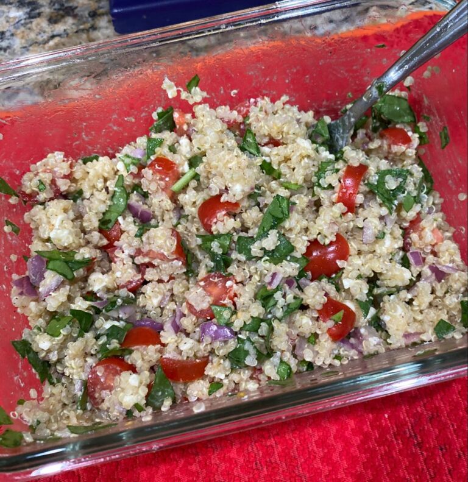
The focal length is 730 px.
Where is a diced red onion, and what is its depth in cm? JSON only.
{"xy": [216, 331], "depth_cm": 31.1}
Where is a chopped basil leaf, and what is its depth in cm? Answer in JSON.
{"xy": [115, 205], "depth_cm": 33.4}
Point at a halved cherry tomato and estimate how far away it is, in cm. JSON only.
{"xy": [105, 377], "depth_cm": 30.1}
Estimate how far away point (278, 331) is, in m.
0.309
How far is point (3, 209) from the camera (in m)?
0.327
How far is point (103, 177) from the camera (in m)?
0.337
